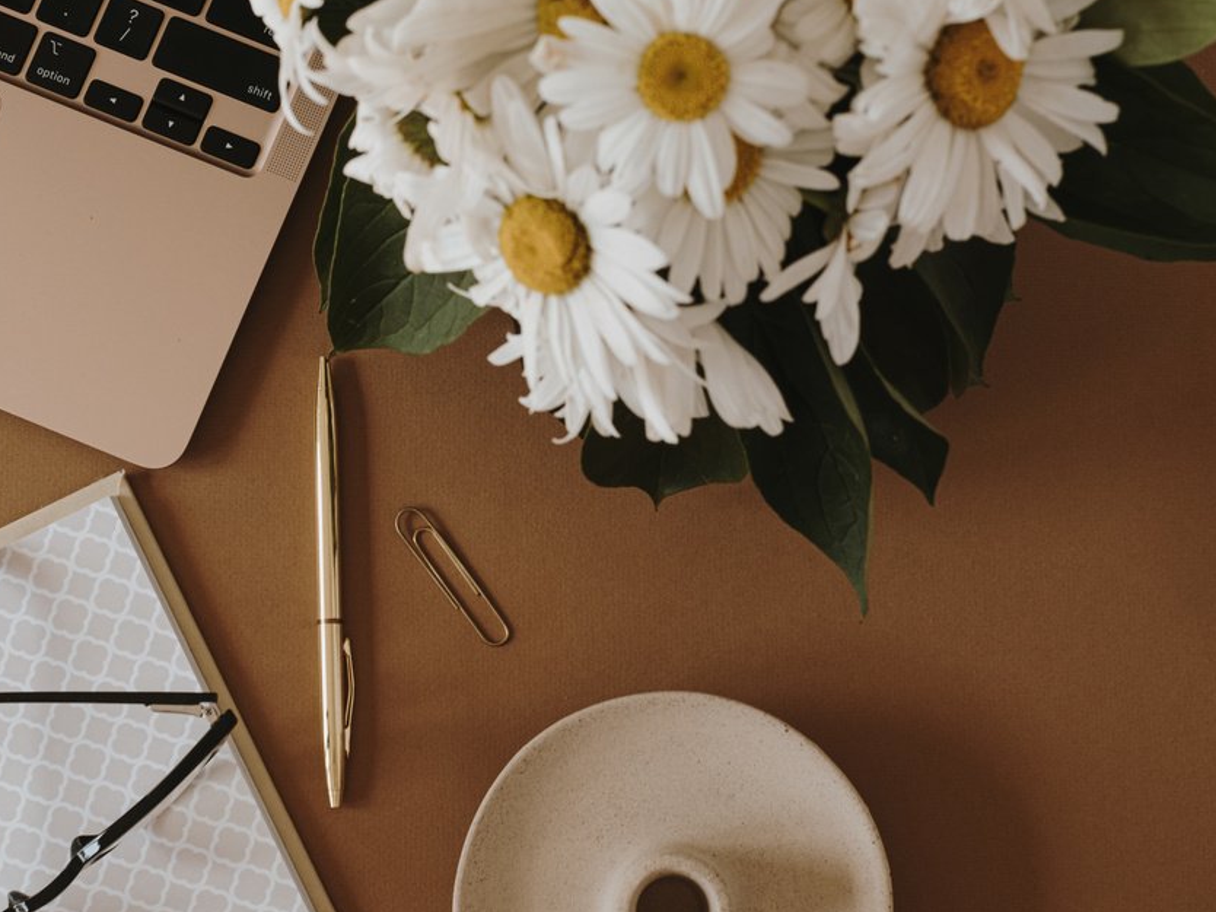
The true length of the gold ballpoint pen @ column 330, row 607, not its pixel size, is 0.13 m.
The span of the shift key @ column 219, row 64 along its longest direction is 0.04 m.
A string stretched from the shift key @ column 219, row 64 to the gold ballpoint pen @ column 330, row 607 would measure 0.16 m.
